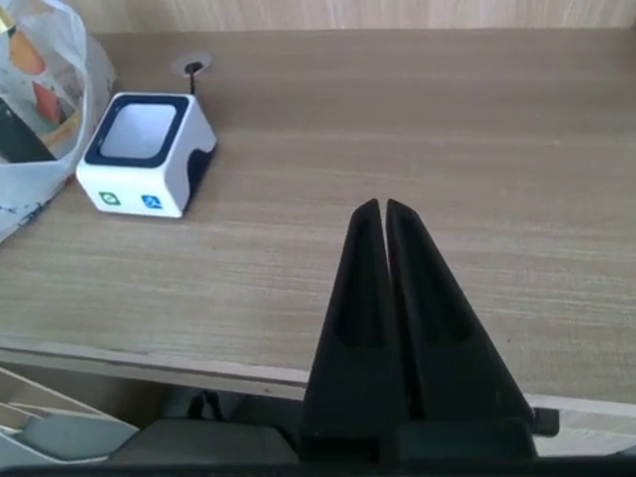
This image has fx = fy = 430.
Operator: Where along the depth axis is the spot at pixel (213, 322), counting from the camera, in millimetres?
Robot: 353 millimetres or so.
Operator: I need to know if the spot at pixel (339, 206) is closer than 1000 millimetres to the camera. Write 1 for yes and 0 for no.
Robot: 1
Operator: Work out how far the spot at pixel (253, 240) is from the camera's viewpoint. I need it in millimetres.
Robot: That's 399 millimetres.
